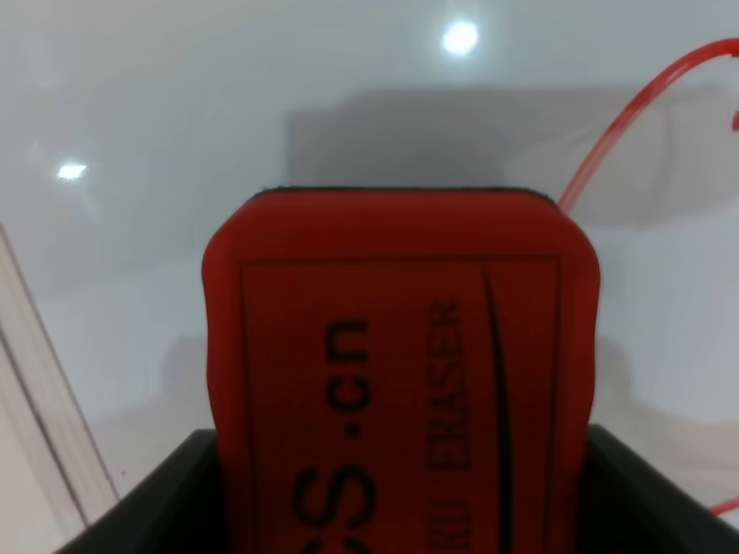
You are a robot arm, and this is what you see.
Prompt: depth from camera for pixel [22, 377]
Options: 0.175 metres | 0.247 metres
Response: 0.175 metres

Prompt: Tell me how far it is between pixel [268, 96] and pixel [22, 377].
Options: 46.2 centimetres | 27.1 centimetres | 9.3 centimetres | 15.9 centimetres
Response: 9.3 centimetres

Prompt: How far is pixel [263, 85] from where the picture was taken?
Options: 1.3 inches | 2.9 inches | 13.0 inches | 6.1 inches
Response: 6.1 inches

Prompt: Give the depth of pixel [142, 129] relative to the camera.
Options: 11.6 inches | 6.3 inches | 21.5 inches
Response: 6.3 inches

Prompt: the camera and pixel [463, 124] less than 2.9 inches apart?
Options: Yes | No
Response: No

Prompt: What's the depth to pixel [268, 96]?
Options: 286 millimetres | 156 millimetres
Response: 156 millimetres

